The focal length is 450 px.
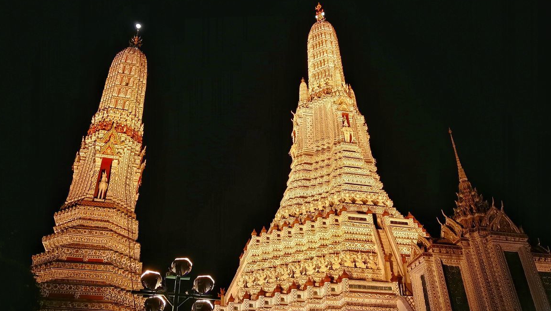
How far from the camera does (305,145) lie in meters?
35.0

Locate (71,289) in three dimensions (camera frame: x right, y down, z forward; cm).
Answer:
(-1096, 720, 2413)

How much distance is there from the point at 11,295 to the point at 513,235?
644 inches

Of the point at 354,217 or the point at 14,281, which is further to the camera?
the point at 354,217

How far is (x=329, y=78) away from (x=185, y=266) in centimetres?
3124

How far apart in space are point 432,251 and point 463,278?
1.28m

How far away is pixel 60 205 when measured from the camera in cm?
3419

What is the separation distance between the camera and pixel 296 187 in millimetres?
32161

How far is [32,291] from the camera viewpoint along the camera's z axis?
588 inches

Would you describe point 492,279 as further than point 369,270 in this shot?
No

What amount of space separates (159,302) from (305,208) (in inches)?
878

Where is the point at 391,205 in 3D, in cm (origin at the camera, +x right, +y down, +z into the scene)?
(730, 318, 2885)

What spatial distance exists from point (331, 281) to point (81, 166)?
19.5 meters

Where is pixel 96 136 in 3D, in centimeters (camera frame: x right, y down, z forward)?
(-1281, -133, 3228)

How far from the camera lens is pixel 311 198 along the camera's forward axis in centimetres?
3071

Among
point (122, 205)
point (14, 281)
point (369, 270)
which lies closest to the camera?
point (14, 281)

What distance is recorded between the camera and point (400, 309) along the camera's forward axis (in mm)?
21205

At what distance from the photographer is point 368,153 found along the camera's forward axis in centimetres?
3400

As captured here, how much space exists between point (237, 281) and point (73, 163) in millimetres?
16254

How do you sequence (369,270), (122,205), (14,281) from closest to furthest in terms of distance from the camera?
(14,281) → (369,270) → (122,205)

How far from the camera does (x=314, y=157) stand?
110ft

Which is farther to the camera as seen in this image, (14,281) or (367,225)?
(367,225)

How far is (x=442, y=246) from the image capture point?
16042mm
